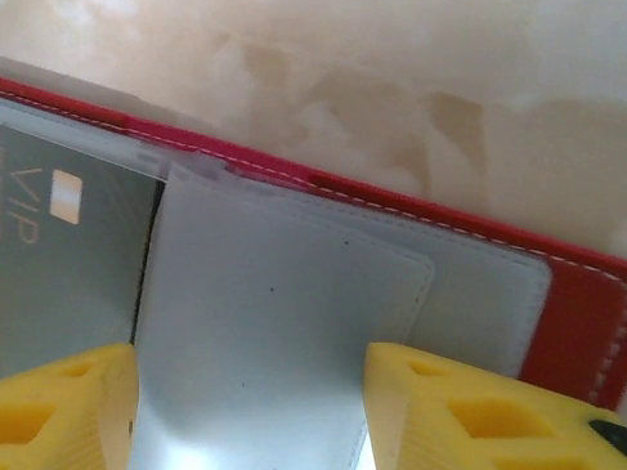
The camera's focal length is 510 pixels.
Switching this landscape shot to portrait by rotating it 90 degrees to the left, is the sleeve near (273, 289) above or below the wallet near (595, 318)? below
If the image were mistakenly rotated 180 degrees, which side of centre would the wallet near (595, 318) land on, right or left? left
